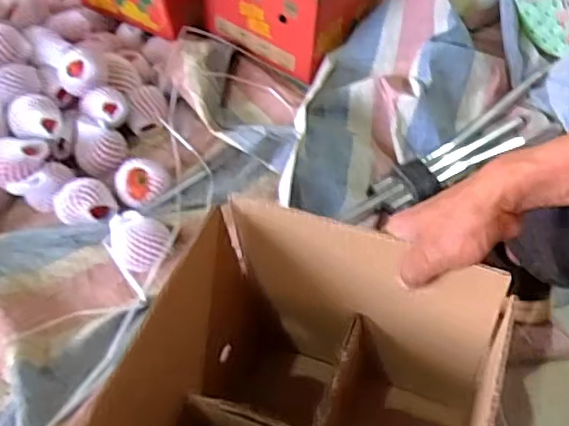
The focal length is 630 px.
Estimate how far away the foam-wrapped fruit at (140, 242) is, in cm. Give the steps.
Edges: (108, 240), (173, 240)
True size ≈ 8.8 cm
Size in the image = 173 − 108 = 65 px
Distance from the camera = focal length × true size ÷ size in the image = 630 × 8.8 ÷ 65 = 85.3 cm
